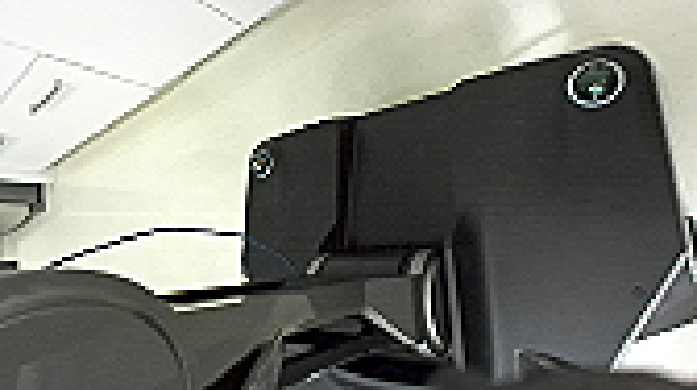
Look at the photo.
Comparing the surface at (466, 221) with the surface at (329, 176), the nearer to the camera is the surface at (466, 221).
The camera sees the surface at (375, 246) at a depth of 587 mm.
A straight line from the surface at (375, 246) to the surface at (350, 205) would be 86 mm long.
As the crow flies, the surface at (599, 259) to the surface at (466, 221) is 144 mm.
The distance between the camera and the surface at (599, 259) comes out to 404 mm.
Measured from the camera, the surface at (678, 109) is 589 mm away.
